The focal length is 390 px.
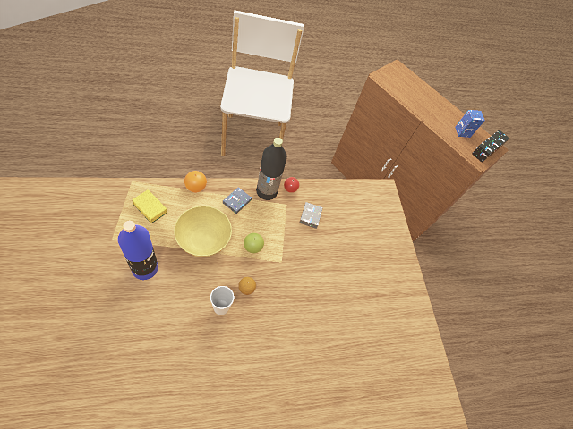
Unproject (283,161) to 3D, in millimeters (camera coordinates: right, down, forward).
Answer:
(-11, -188, 1375)

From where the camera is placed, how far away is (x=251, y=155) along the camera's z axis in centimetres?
283.1

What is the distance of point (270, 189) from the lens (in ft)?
4.932

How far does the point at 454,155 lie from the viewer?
6.770 feet

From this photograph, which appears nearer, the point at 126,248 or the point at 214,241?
the point at 126,248

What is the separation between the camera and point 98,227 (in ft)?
4.560

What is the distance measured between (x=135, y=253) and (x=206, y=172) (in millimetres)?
1613

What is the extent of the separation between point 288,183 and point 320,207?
15.8 cm

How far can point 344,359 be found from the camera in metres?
1.301

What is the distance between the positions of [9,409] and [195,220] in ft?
2.515

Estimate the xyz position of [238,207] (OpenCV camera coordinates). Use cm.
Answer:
(-18.5, -2.6, 150.2)

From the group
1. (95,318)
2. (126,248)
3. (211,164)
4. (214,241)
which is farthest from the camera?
(211,164)

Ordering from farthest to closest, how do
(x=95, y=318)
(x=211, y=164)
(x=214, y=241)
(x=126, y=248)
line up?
1. (x=211, y=164)
2. (x=214, y=241)
3. (x=95, y=318)
4. (x=126, y=248)

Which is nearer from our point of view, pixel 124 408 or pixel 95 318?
pixel 124 408

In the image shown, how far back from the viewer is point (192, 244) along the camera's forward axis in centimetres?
141.0

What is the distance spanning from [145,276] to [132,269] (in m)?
0.061

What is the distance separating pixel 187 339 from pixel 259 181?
62.2 centimetres

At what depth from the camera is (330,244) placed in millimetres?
1513

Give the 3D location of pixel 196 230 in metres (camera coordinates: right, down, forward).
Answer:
(-0.333, 0.058, 1.442)

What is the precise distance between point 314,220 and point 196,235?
454mm

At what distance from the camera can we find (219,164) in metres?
2.748

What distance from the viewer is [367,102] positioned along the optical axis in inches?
92.04
